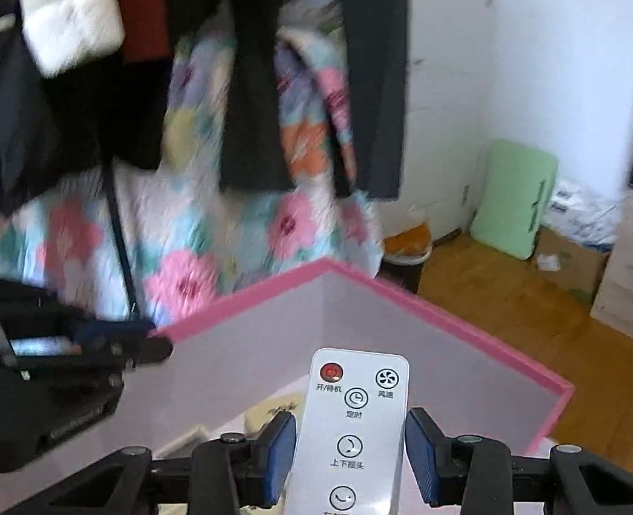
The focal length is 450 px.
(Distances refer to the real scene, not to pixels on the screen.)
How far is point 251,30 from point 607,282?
1.737 m

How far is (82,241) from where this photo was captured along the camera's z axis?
2.617ft

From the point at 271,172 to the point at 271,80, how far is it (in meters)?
0.210

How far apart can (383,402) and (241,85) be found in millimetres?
916

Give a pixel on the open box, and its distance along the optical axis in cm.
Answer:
(460, 364), 28.2 cm

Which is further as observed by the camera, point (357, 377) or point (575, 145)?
point (575, 145)

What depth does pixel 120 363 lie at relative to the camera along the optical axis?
20.5cm

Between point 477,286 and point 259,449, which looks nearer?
point 259,449

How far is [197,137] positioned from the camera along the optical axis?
2.679ft

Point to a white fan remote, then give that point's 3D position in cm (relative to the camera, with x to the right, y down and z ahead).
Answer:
[352,446], at (1.0, 5.3, 11.9)

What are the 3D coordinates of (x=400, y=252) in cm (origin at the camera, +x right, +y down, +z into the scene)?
(31.8, -2.3, 169.6)

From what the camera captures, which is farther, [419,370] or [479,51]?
[479,51]

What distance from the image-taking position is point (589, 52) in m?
1.709

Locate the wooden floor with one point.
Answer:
(627,373)

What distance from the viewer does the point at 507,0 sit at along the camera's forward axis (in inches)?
76.32

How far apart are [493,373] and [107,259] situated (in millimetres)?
771

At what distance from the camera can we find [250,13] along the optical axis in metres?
0.882

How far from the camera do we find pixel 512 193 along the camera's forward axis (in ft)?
7.494

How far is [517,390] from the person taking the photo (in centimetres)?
25.2

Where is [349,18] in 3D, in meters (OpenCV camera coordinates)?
(0.062, -0.520, 0.879)
